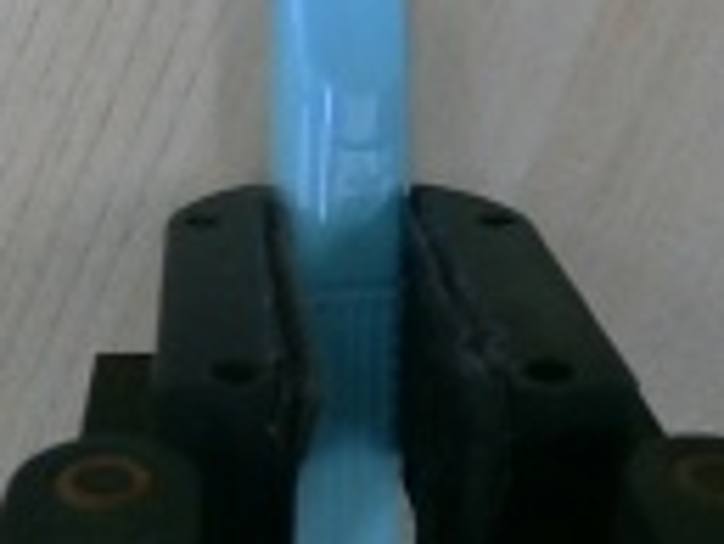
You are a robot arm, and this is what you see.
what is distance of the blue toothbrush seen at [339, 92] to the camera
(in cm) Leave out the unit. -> 9.7
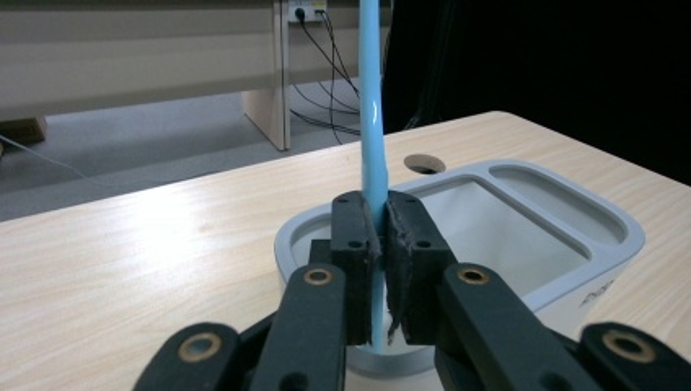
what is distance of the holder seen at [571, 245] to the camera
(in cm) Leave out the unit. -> 14.2
